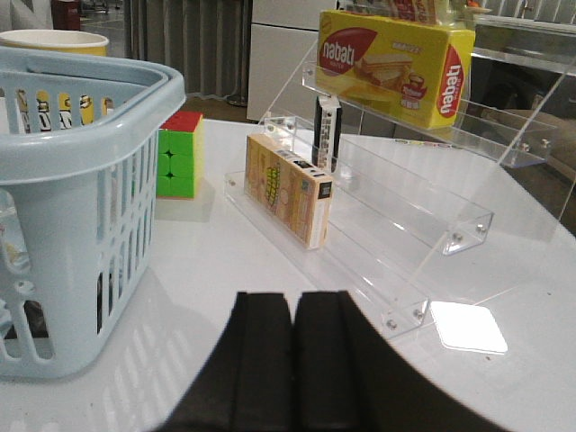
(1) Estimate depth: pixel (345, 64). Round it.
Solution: 51 centimetres
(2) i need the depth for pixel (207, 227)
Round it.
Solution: 51 centimetres
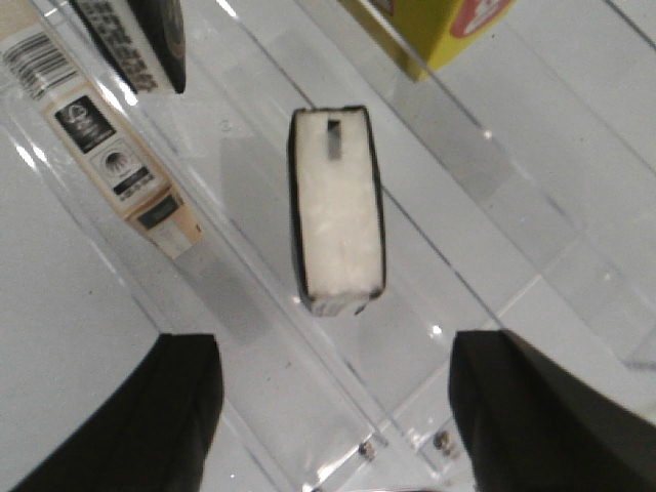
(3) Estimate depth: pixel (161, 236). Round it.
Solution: 23 centimetres
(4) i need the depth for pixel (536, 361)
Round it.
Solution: 9 centimetres
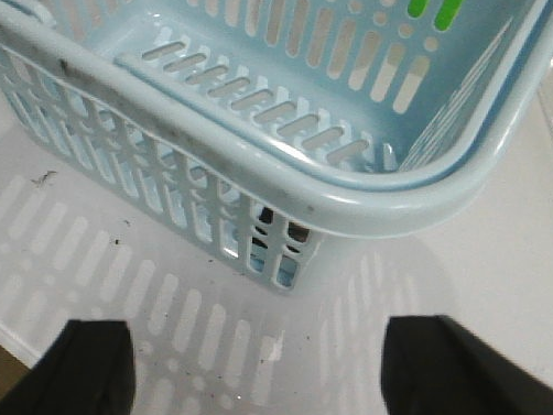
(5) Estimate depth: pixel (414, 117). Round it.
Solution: 40 centimetres
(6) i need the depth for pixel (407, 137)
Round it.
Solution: 41 centimetres
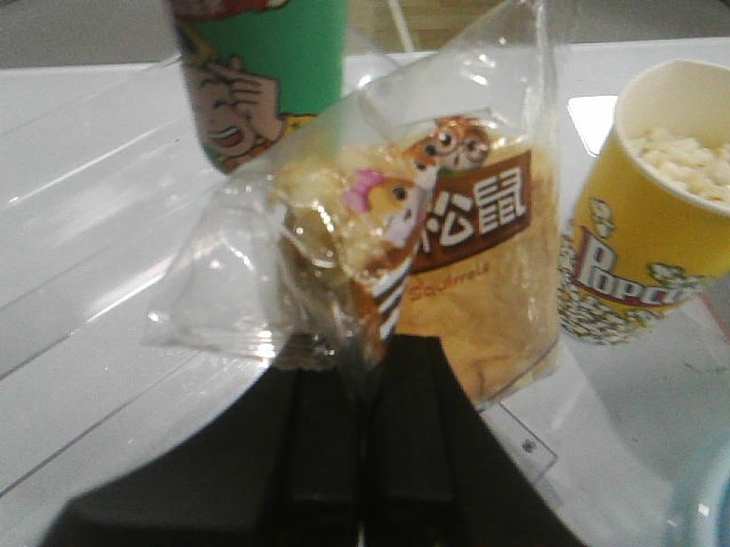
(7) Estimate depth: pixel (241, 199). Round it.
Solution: 14 centimetres
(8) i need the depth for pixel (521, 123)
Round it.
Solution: 17 centimetres
